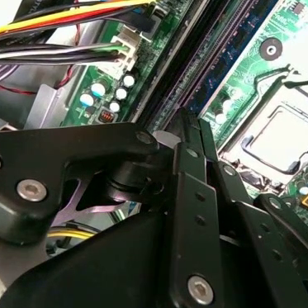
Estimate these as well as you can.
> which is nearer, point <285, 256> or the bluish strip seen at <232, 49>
point <285, 256>
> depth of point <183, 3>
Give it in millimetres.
roughly 163 millimetres
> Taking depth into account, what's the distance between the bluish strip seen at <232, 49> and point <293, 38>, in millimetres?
roughly 32 millimetres
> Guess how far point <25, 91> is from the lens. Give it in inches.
roughly 8.4 inches
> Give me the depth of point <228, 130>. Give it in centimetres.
roughly 19.6 centimetres
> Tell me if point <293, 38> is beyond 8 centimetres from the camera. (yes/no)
yes
